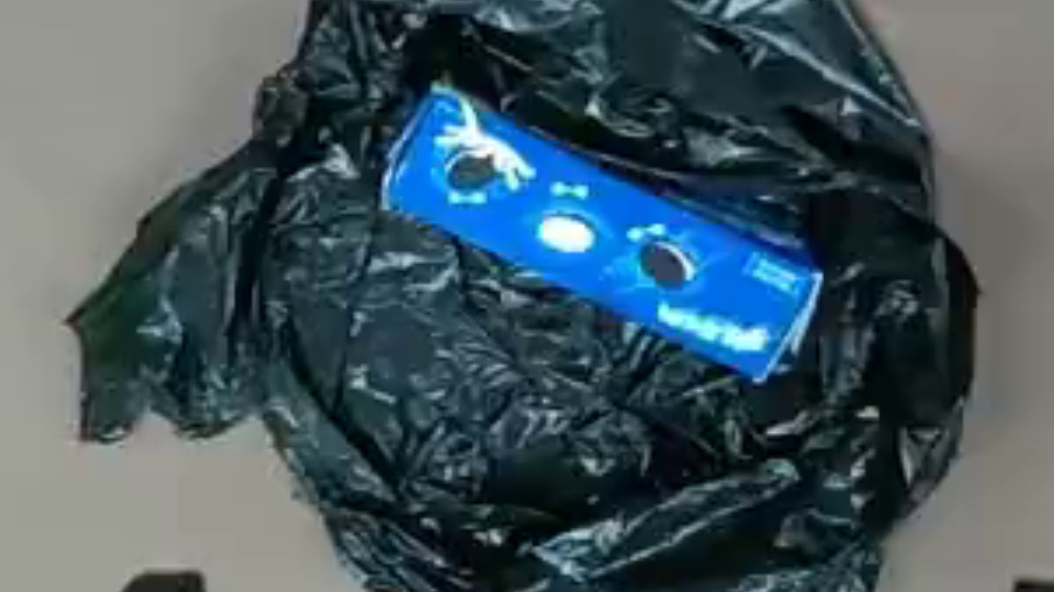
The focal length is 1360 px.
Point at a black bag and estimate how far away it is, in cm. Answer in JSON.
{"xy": [579, 527], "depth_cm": 63.9}
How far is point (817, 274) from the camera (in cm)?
55.5
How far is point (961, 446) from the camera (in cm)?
64.9
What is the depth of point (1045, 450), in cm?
64.9
